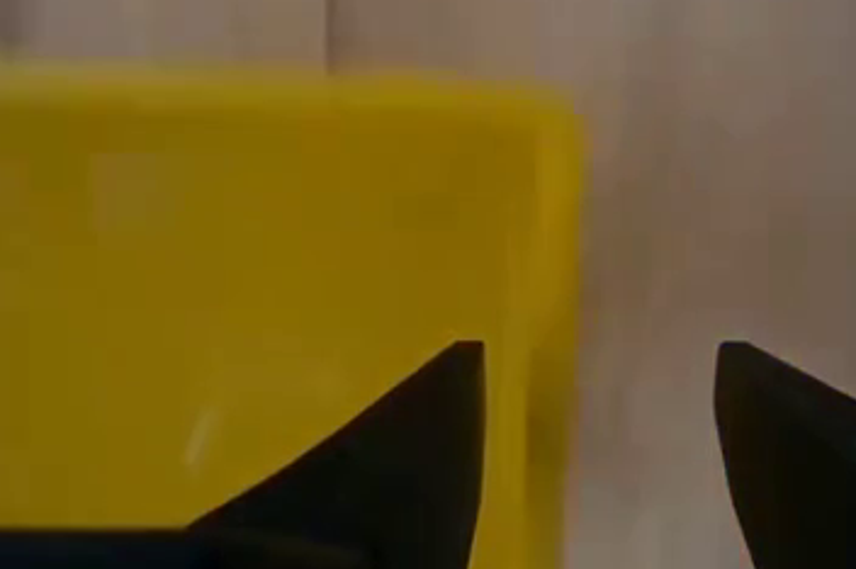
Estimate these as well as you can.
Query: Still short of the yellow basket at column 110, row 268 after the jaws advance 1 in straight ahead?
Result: Yes.
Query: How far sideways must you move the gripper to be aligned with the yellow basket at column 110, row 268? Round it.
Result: Left: 10 cm.
